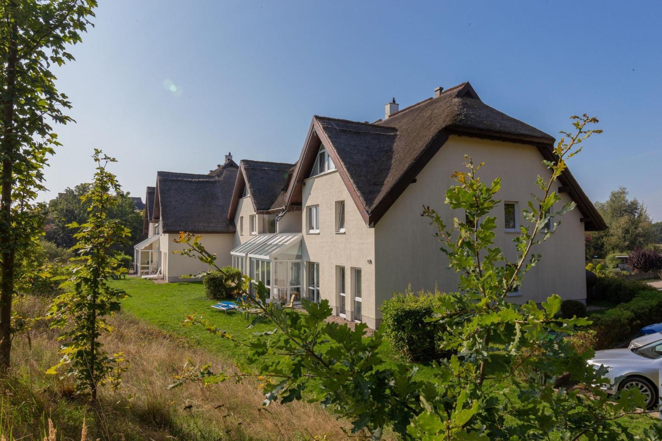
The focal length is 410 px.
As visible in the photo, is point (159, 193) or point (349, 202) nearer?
point (349, 202)

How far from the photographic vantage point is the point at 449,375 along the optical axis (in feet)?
7.89

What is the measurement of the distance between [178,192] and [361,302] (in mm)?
23760

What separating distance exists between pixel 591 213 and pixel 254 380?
1758cm

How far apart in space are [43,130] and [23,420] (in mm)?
3512

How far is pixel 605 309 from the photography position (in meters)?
18.4

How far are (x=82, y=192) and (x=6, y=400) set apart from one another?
367cm

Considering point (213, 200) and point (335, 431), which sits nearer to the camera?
point (335, 431)

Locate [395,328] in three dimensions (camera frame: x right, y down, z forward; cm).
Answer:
(180, 301, 1145)

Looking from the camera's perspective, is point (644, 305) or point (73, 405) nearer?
point (73, 405)

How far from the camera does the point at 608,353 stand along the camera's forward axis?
31.9 feet

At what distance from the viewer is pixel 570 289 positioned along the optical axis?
60.3 ft

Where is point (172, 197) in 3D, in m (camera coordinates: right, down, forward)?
(-12.98, -1.90, 33.72)

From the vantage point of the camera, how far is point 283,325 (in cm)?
232

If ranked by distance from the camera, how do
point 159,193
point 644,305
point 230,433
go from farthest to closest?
point 159,193, point 644,305, point 230,433

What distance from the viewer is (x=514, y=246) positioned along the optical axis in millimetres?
16578

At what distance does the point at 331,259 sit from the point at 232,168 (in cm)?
2412

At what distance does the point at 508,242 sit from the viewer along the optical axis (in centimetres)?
1659

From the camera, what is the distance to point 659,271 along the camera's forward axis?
34562 millimetres

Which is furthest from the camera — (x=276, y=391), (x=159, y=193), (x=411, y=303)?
(x=159, y=193)

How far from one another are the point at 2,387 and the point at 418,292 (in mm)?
10842

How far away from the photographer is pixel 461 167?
15.7 meters

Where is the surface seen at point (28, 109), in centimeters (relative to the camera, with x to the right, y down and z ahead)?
(-396, -146, 538)
